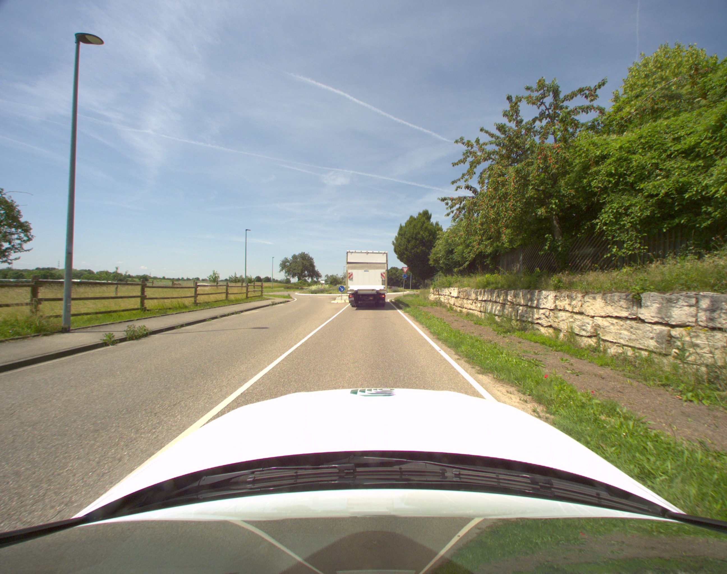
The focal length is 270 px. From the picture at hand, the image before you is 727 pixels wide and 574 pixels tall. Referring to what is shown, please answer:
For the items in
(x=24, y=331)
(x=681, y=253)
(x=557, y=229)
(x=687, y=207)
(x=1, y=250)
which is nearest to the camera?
(x=687, y=207)

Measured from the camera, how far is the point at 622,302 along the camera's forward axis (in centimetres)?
540

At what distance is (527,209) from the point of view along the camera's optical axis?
8.54 metres

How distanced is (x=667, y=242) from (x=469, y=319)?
6.81 meters

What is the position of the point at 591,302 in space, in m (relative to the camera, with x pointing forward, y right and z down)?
(6.20, 5.07, 0.39)

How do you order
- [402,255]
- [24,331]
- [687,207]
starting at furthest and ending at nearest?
[402,255] → [24,331] → [687,207]

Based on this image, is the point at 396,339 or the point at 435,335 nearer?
the point at 396,339

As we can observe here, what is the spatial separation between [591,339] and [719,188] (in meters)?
3.31

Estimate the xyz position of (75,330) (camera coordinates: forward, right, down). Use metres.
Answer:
(7.60, -8.20, 1.24)

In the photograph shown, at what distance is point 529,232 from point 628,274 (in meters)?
5.78

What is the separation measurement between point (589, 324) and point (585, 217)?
4.91m

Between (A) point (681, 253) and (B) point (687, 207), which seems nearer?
(B) point (687, 207)

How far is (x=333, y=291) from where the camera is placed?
1758 inches

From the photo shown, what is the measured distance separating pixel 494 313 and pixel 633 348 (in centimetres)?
559

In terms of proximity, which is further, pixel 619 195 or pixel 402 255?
pixel 402 255

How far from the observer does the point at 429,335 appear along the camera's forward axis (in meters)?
8.13

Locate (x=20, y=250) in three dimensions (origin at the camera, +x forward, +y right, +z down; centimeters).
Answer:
(1976, -2531, -254)

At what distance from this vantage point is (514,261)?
13.4 m

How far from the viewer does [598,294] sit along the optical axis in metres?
5.98

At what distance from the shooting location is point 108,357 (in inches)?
218

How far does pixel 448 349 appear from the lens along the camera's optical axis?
6.43 m

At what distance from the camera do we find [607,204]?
22.1ft

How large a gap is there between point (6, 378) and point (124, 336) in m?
3.02
